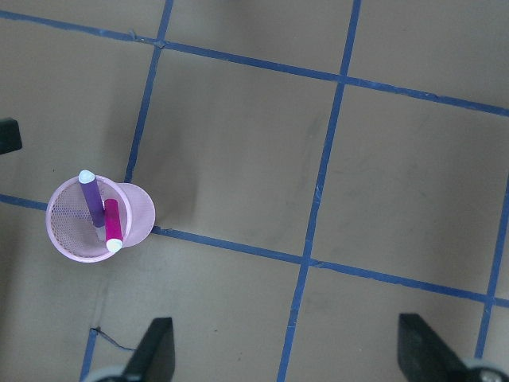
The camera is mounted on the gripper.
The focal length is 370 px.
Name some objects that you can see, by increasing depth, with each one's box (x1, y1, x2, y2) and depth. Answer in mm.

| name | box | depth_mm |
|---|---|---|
| purple marker | [79, 170, 105, 241] | 364 |
| magenta marker | [104, 199, 123, 253] | 366 |
| pink mesh cup | [45, 176, 155, 263] | 416 |

